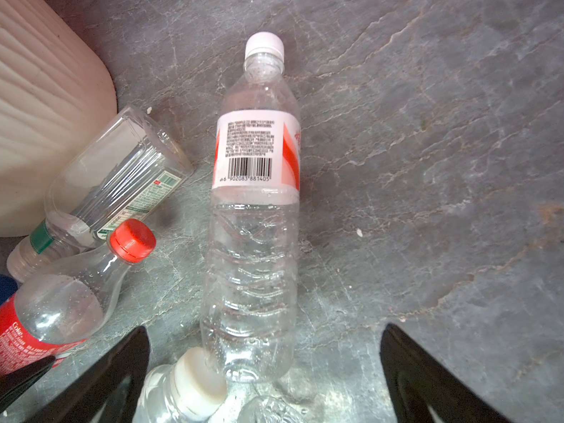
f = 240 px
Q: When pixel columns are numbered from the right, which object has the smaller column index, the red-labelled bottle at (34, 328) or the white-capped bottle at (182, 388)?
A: The white-capped bottle
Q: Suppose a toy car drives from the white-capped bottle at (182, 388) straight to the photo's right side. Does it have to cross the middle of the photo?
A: Yes
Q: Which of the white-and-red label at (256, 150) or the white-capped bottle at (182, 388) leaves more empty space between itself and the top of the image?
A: The white-capped bottle
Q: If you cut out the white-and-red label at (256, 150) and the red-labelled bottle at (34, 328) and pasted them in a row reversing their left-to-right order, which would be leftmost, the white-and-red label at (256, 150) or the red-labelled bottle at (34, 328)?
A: The white-and-red label
